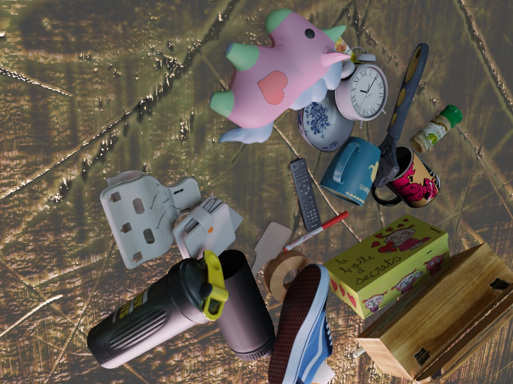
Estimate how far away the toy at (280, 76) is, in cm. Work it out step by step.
Edges: (226, 118), (344, 25)
Physical size parallel to the image plane ≈ 22.0 cm
Size in the image = sqrt((344 - 226)^2 + (118 - 25)^2) = 150 px
Focal length ≈ 490 px
Depth = focal length * physical size / size in the image = 490 * 22.0 / 150 = 71.9 cm
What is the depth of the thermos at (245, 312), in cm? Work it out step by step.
Edges: (218, 255), (261, 357)
Physical size parallel to the image plane ≈ 18.8 cm
Size in the image = sqrt((261 - 218)^2 + (357 - 255)^2) = 111 px
Depth = focal length * physical size / size in the image = 490 * 18.8 / 111 = 83.0 cm
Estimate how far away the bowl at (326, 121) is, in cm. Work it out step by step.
Edges: (311, 102), (341, 147)
Physical size parallel to the image plane ≈ 8.9 cm
Size in the image = sqrt((341 - 311)^2 + (147 - 102)^2) = 54 px
Depth = focal length * physical size / size in the image = 490 * 8.9 / 54 = 80.8 cm
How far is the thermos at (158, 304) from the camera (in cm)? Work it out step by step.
Edges: (87, 342), (224, 278)
Physical size parallel to the image plane ≈ 22.1 cm
Size in the image = sqrt((224 - 87)^2 + (342 - 278)^2) = 151 px
Depth = focal length * physical size / size in the image = 490 * 22.1 / 151 = 71.7 cm
